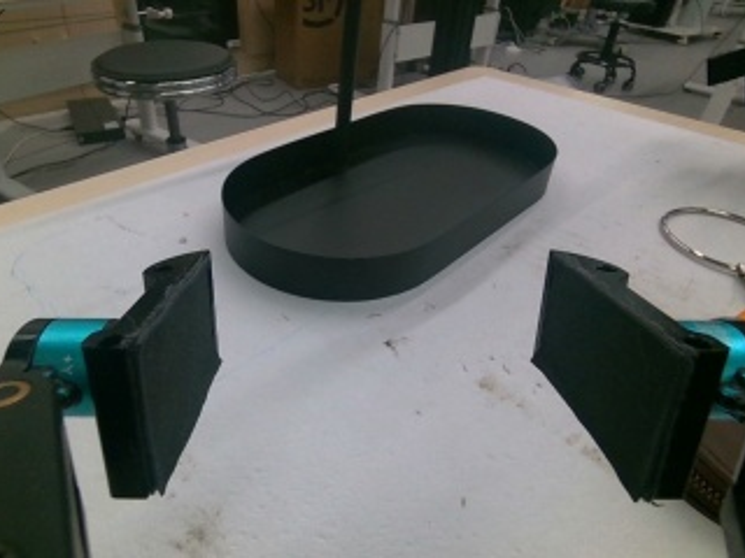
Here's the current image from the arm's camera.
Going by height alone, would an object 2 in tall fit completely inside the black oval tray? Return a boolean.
False
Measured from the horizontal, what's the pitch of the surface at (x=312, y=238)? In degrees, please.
1
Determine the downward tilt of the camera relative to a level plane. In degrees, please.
36
